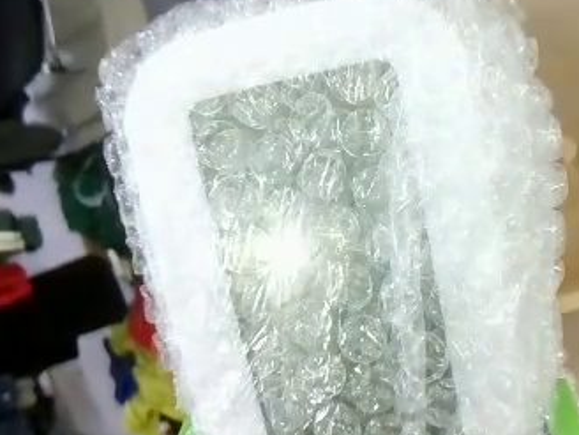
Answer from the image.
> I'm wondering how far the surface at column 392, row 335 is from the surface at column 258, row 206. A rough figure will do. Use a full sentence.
The estimated distance from the surface at column 392, row 335 to the surface at column 258, row 206 is 3 cm.
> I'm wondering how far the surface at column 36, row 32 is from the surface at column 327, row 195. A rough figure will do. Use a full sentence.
The estimated distance from the surface at column 36, row 32 to the surface at column 327, row 195 is 178 cm.
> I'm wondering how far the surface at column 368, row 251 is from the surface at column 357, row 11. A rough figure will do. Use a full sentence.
The estimated distance from the surface at column 368, row 251 to the surface at column 357, row 11 is 4 cm.
